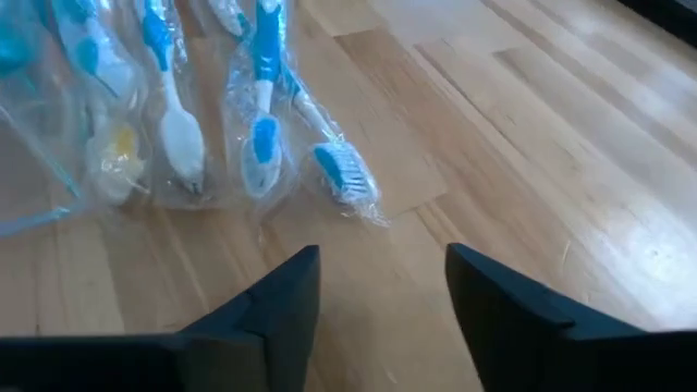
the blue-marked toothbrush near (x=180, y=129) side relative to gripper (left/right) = left
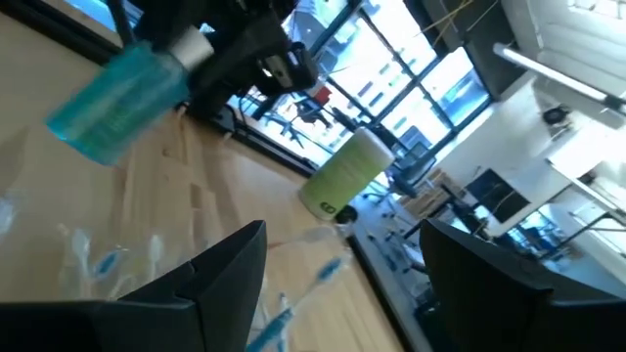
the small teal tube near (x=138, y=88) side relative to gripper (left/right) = left
